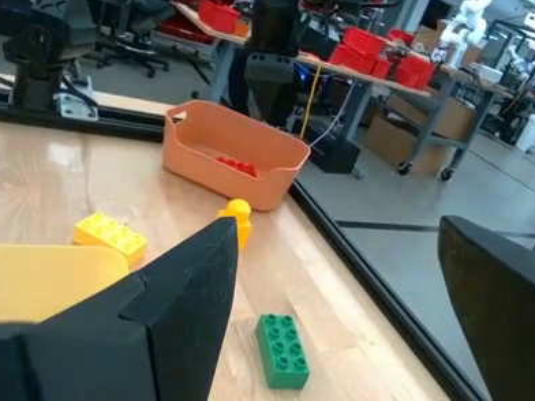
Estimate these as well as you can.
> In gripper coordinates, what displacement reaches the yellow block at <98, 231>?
Left: 19.6 cm; down: 15.5 cm; forward: 26.9 cm.
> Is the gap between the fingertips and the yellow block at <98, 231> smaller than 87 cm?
Yes.
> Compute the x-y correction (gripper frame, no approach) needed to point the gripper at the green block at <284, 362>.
Left: 1.8 cm; down: 22.6 cm.
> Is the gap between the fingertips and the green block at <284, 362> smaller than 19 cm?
No.
